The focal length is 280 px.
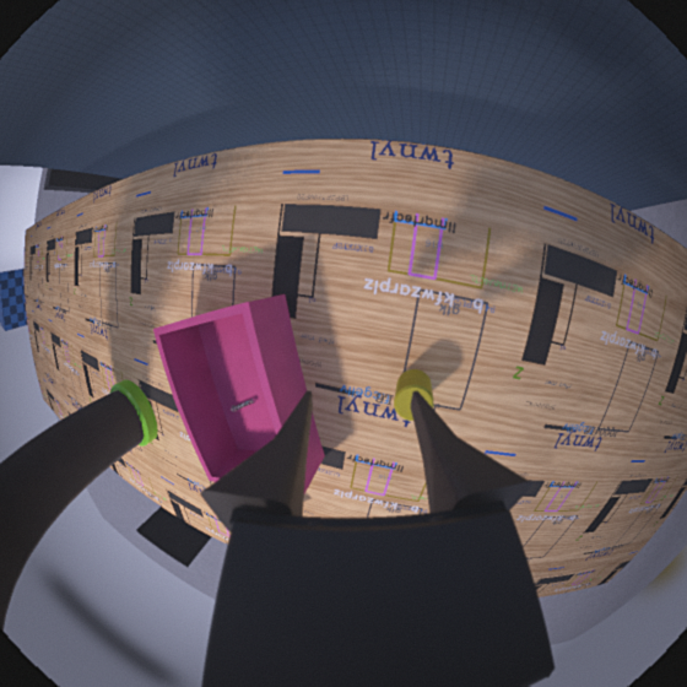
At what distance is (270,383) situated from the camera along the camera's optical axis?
0.165m

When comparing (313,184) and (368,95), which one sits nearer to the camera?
(313,184)

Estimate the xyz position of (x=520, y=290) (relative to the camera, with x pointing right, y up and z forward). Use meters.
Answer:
(0.120, 0.036, 0.159)

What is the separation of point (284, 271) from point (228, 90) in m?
0.378

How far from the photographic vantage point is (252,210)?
190mm

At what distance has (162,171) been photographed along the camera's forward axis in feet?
0.654

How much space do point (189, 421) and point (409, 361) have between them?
18.0cm

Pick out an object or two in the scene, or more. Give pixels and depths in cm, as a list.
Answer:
- tray (231, 378): 22.8 cm
- bolt (242, 405): 22.6 cm
- cylinder (405, 390): 16.3 cm

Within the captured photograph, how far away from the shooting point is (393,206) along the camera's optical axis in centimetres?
16.7

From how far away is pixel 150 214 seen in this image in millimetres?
214

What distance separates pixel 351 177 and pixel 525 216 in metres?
0.123

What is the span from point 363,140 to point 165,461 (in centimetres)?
42.7

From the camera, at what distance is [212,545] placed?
6.227 feet

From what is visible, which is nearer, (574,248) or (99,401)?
(574,248)

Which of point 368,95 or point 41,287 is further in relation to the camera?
point 41,287

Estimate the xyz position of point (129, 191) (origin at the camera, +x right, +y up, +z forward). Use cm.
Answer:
(-24.4, 17.2, 21.5)

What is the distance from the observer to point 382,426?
208mm

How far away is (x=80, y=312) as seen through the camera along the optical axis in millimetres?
288
